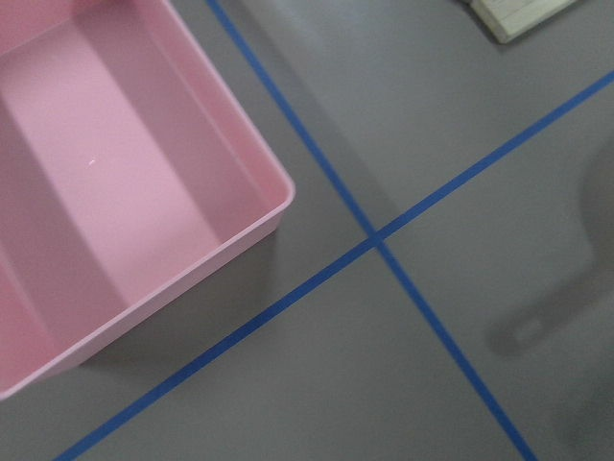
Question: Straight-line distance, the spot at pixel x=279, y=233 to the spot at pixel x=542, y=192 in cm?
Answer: I get 27.0 cm.

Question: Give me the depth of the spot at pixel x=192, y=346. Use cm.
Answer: 40.3 cm from the camera.

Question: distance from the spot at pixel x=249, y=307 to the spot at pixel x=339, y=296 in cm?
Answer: ~8.4 cm

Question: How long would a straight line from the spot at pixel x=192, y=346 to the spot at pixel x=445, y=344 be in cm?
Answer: Roughly 23.3 cm in a straight line.

